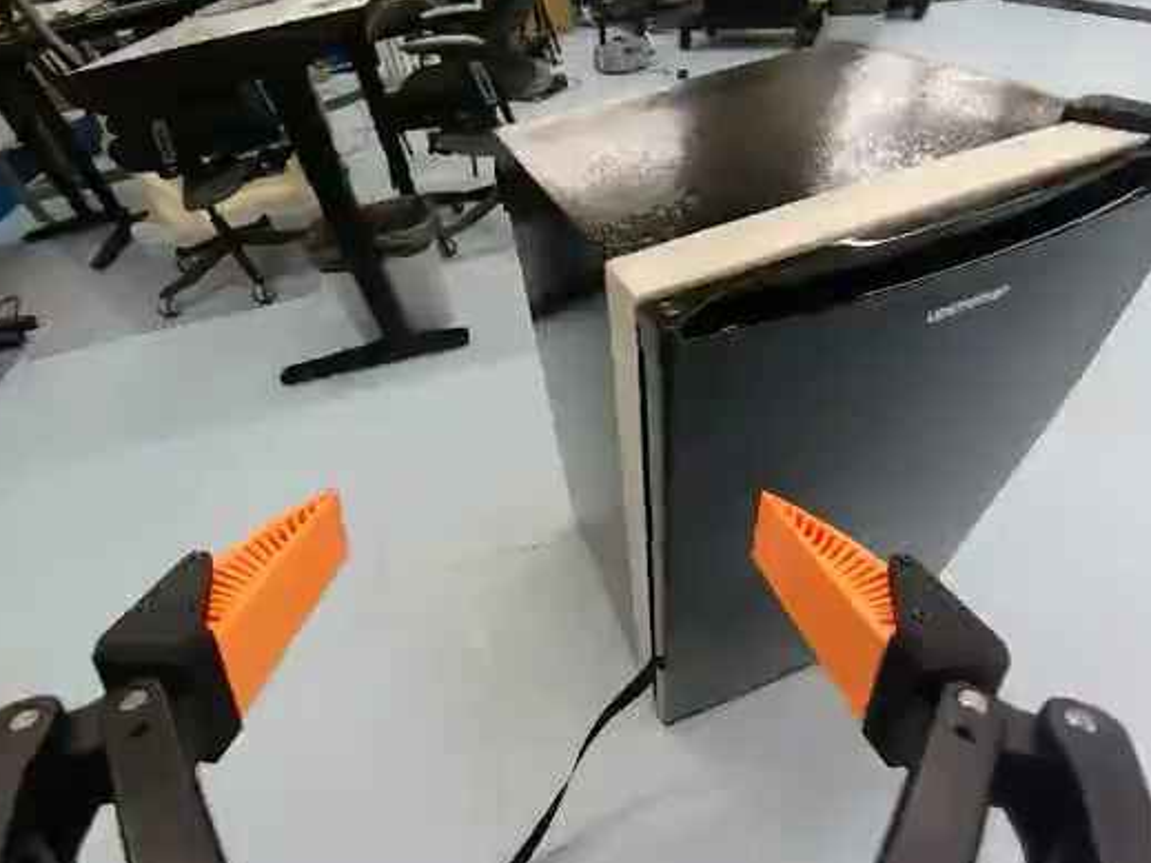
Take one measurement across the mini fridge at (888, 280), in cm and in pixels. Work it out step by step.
Physical span ≈ 65.5 cm
Edge pixels: (826, 44), (957, 544)
Span in the image = √((957 − 826)² + (544 − 44)²) = 517 px
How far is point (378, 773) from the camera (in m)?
0.82
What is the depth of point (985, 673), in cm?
10.8
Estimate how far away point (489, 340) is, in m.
1.56
